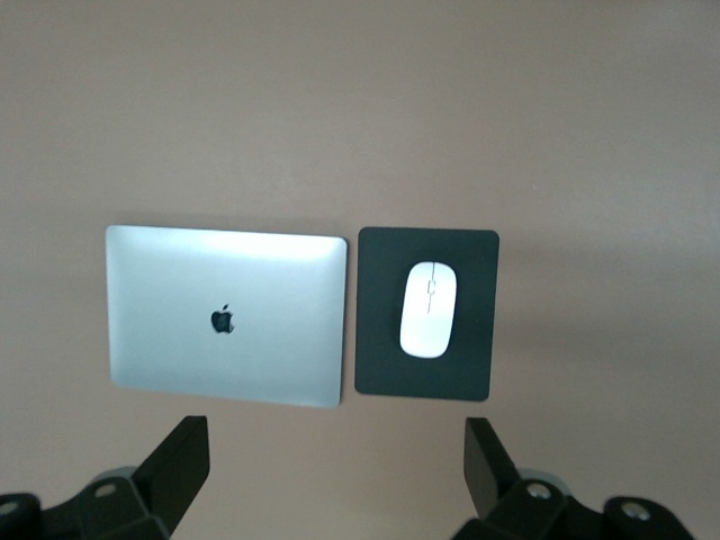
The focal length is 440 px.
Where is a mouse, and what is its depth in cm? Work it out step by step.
Pixel: (429, 304)
Endpoints: (421, 356), (435, 262)
Span in the image = √((435 − 421)² + (356 − 262)²) = 95 px
True span ≈ 11.3 cm
Depth = focal length × true span ÷ span in the image = 440 × 11.3 ÷ 95 = 52.3 cm
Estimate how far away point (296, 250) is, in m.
0.52
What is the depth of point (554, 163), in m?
0.49
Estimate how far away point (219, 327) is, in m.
0.55
